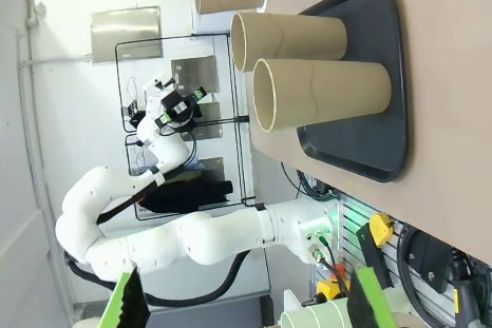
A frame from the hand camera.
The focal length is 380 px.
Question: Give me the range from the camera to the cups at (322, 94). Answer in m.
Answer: Estimated at 0.41 m.

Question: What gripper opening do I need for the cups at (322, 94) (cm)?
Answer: The cups at (322, 94): about 7 cm.

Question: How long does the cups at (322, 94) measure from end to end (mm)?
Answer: Around 175 mm, longest side.

